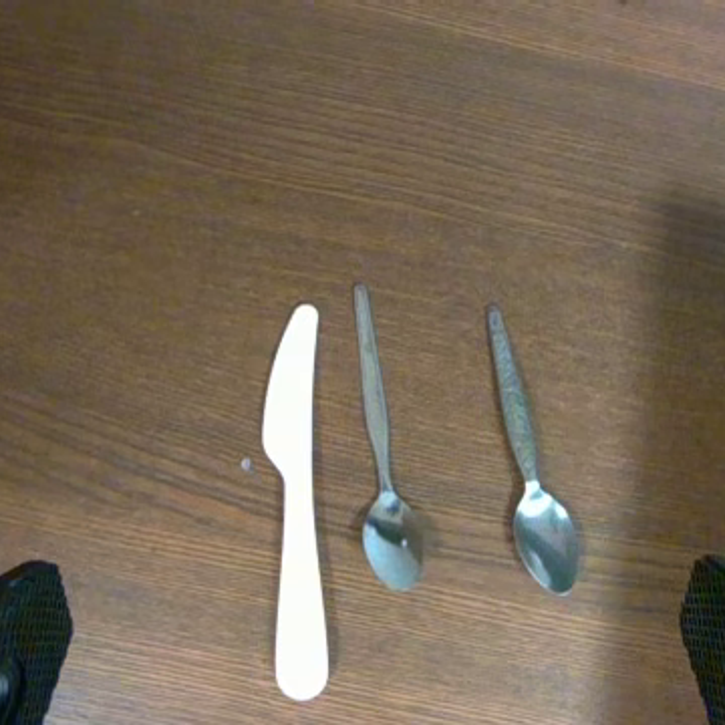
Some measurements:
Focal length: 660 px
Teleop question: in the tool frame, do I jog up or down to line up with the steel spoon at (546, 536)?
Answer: In the tool frame, pointing straight at the steel spoon at (546, 536) requires the gripper to move down.
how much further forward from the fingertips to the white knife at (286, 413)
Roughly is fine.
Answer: That'd be 19 centimetres.
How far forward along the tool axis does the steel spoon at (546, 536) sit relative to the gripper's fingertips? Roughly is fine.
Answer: Something like 16 centimetres.
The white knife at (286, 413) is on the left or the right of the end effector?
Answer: The answer is left.
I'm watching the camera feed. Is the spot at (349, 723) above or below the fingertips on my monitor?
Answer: In the photo, the spot at (349, 723) is below the fingertips.
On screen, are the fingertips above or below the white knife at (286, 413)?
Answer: The fingertips appear below the white knife at (286, 413) in the image.
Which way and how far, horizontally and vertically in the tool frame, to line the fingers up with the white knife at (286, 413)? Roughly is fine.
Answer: You'd move 4 centimetres to the left and 8 centimetres down.
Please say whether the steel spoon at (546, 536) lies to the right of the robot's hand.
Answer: Yes.
